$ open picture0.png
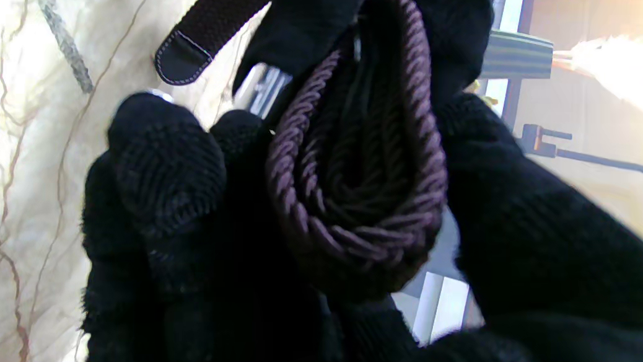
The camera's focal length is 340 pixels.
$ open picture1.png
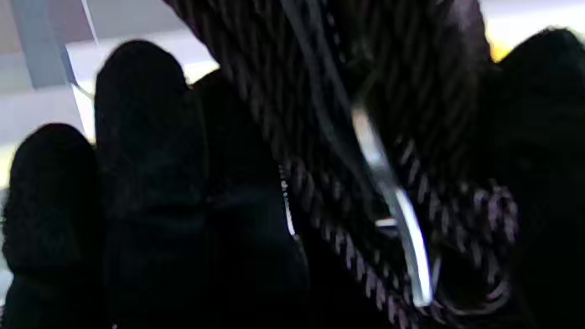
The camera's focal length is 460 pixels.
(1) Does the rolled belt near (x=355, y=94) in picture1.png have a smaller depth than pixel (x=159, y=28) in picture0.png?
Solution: yes
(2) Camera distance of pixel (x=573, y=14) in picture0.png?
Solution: 58.1 cm
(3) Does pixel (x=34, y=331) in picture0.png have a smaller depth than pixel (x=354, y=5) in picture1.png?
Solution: no
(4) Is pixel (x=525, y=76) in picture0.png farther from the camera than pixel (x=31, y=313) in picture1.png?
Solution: yes
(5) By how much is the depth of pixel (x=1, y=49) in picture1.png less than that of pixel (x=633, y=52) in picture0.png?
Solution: 18.9 cm
